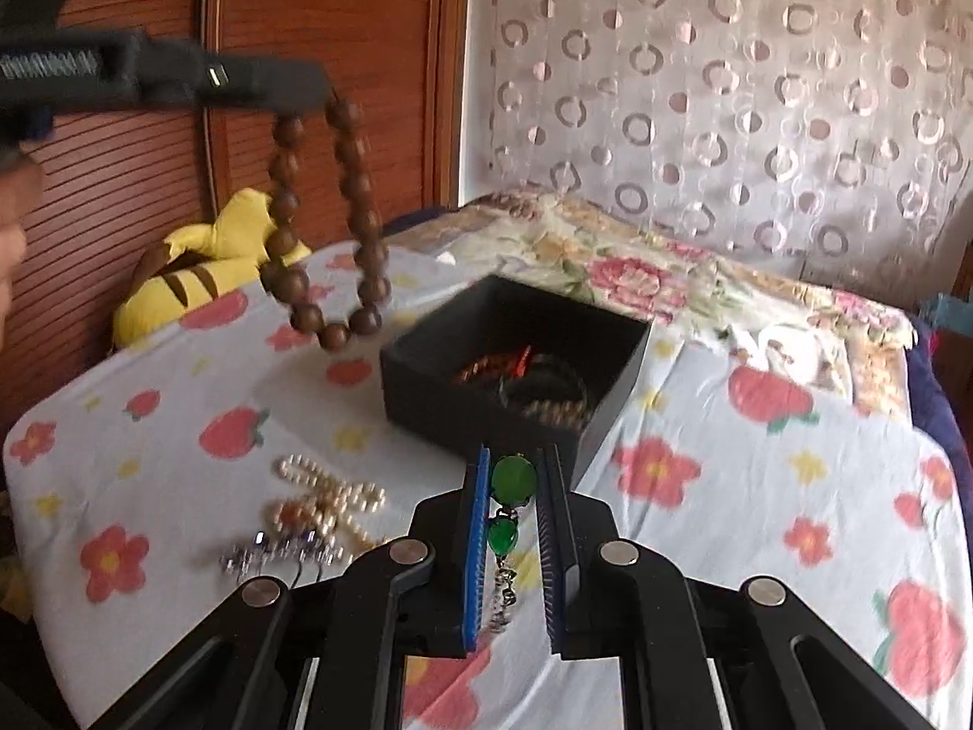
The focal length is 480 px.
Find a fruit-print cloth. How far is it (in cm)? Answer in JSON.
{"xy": [740, 471], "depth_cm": 27.4}
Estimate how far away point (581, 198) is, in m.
2.17
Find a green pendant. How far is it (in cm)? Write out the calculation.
Location: (512, 485)
Opposite edges: (513, 455), (513, 507)
Apparent size = 507 - 455 = 52 px
Real size: about 1.3 cm
Depth = focal length * real size / apparent size = 480 * 1.3 / 52 = 12.0 cm
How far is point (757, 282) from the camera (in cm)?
119.2
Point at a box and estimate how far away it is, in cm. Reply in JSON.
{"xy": [499, 313], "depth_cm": 36.1}
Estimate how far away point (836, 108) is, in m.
1.42
